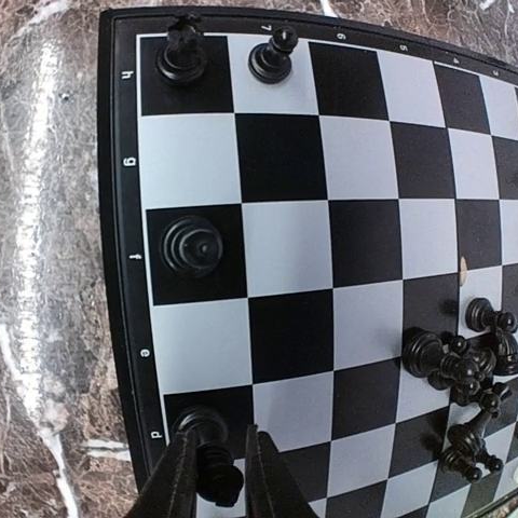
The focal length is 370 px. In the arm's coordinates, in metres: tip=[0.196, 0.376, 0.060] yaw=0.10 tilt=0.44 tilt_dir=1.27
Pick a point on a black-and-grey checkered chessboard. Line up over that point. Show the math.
Black-and-grey checkered chessboard: at (370, 173)
Spot straight below the gripper: (221, 447)
Offset right in the picture ≈ 0.063 m
Offset up in the picture ≈ 0.082 m
Picture right, in the arm's axes = (cos(yaw), sin(yaw)) = (cos(0.10), sin(0.10)) = (0.995, 0.100)
Picture up, in the arm's axes = (-sin(yaw), cos(yaw)) = (-0.100, 0.995)
Move = offset right · picture right + offset up · picture up = 0.063 · (0.995, 0.100) + 0.082 · (-0.100, 0.995) = (0.054, 0.088) m
Goal = tip + move = (0.196, 0.376) + (0.054, 0.088) = (0.250, 0.464) m
Length of the move = √(0.054² + 0.088²) = 0.103 m
Already lined up (within 0.02 m)? 0.103 ≥ 0.02, so no
